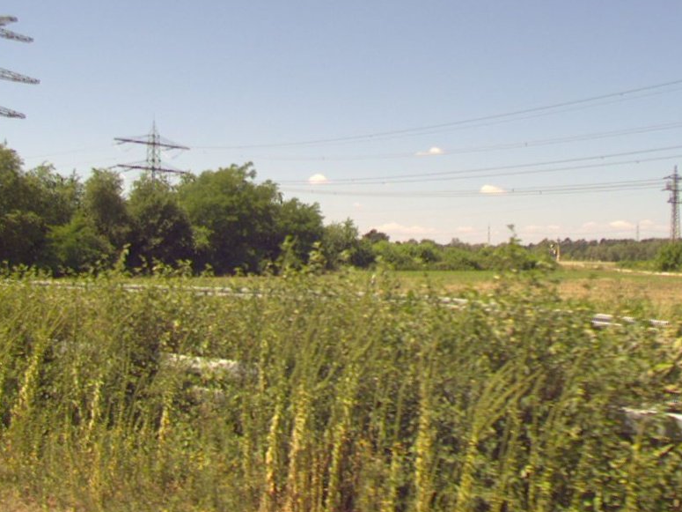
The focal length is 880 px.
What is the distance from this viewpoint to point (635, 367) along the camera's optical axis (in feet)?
11.7

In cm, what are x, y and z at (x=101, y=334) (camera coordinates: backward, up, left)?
(-684, -59, 188)

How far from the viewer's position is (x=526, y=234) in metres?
4.56

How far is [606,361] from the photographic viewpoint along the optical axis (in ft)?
12.8

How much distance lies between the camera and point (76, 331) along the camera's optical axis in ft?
22.4

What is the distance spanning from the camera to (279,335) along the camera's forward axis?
573 centimetres

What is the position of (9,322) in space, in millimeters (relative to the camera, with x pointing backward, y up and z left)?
(-6809, -503, 2604)

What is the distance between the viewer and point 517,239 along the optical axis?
4.55 m

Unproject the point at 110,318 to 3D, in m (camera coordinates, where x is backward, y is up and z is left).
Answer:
(-6.26, -0.44, 1.65)

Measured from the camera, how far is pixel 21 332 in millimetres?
6896

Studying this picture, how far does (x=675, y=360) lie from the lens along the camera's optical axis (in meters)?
3.92

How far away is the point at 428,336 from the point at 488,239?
0.61 metres

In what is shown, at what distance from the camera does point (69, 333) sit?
22.5 ft
